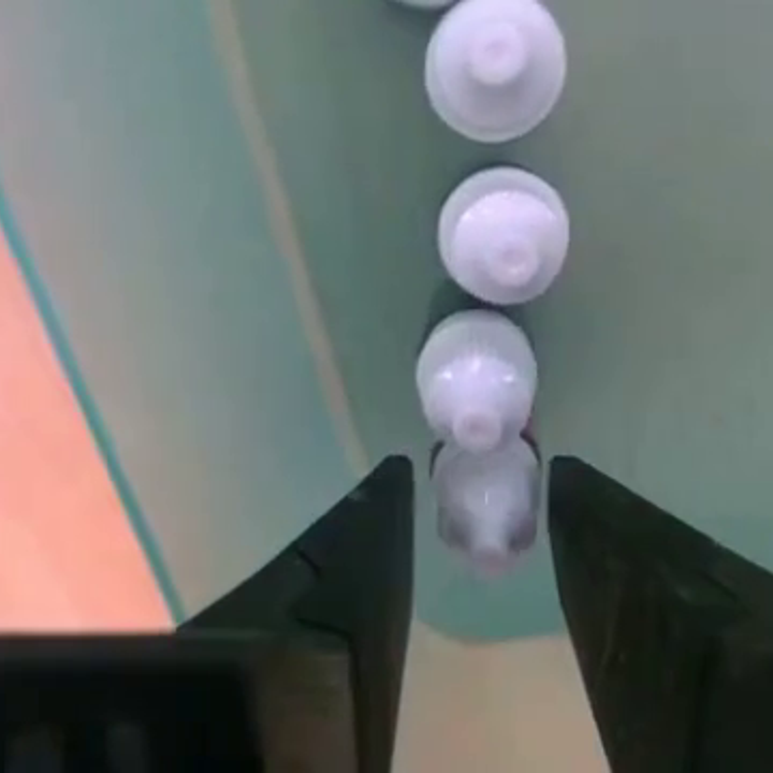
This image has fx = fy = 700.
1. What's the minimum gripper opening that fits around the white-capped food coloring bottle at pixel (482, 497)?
15 mm
